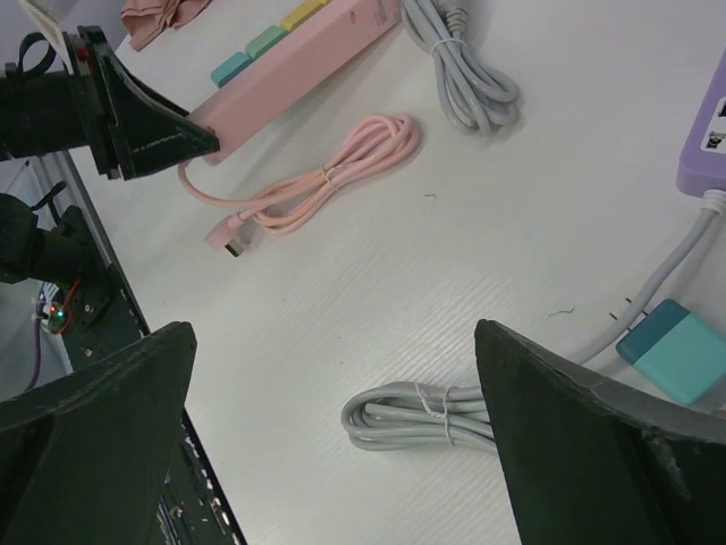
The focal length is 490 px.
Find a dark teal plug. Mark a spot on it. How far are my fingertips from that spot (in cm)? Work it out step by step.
Where the fingertips would meet: at (331, 329), depth ≈ 15.0 cm
Dark teal plug: at (674, 349), depth ≈ 26.0 cm
Ahead = object depth - fingertip depth = 26.0 - 15.0 = 11.0 cm
Right of the fingertips ≈ 18.2 cm
Down from the fingertips ≈ 2.3 cm
Distance = √(ahead² + right² + down²) = √(11.0² + 18.2² + 2.3²) = 21.4 cm
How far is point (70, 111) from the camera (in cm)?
35.6
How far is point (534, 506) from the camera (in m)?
0.105
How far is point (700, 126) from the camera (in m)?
0.279
